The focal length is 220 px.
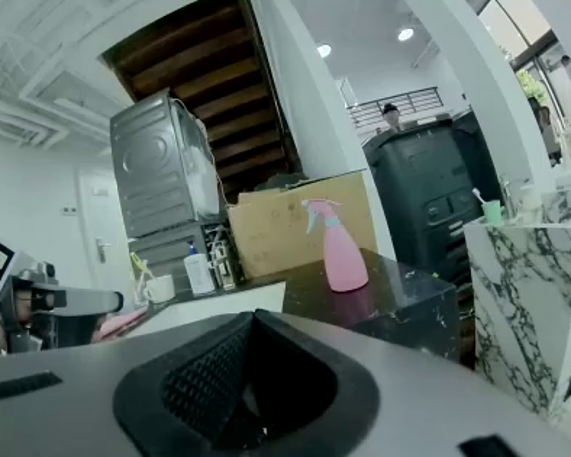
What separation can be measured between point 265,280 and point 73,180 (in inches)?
110.17

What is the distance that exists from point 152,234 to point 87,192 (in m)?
2.08

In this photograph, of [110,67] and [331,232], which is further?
[110,67]

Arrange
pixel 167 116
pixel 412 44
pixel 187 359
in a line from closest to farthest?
pixel 187 359 < pixel 167 116 < pixel 412 44

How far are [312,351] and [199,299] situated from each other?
2.471ft

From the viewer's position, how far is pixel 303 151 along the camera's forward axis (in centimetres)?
221.8

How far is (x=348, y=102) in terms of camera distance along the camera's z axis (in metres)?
5.32

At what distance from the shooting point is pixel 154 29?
1.14 metres

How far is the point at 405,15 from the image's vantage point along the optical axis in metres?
3.60

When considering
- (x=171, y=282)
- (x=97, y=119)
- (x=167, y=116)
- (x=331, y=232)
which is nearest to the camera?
(x=331, y=232)

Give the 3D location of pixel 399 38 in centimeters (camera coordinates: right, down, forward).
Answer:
(326.5, -494.1, 435.2)

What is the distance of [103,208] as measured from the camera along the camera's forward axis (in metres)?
2.36

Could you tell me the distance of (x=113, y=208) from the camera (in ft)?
8.35

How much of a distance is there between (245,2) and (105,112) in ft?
6.05

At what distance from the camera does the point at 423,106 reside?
17.207 feet

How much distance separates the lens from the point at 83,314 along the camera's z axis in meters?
0.18

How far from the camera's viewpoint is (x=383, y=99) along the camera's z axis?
203.93 inches

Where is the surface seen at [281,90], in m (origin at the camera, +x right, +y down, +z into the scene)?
(-0.010, -1.481, 2.088)

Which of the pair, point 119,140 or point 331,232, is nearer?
point 331,232

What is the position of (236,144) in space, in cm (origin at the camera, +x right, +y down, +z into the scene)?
(-52.8, -92.6, 225.5)

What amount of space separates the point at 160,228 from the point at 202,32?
1.58 m

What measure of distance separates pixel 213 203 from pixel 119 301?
1.09 meters
